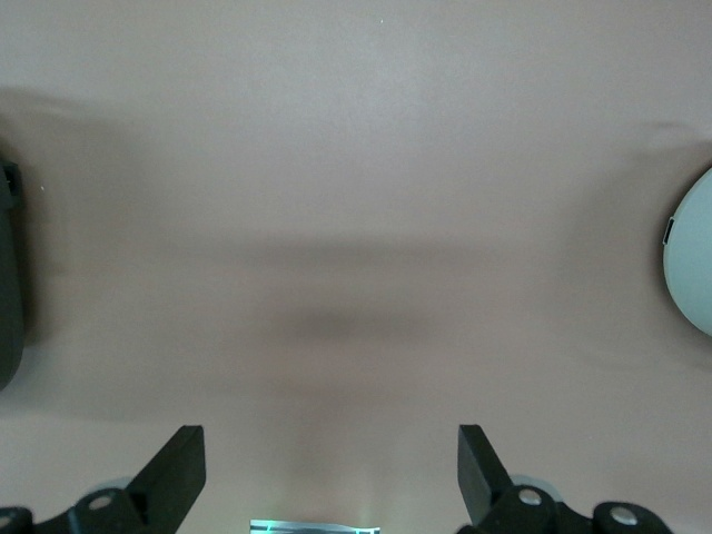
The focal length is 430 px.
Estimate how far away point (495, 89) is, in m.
0.48
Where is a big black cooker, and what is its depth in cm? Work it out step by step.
Location: (5, 302)
Endpoints: (12, 162), (12, 377)
Size in the image = 377 - 162 = 215 px
Real size ≈ 26.0 cm
Distance from the camera = focal length · real size / size in the image = 430 · 26.0 / 215 = 52.0 cm
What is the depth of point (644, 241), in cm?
52.5
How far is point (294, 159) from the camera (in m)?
0.50
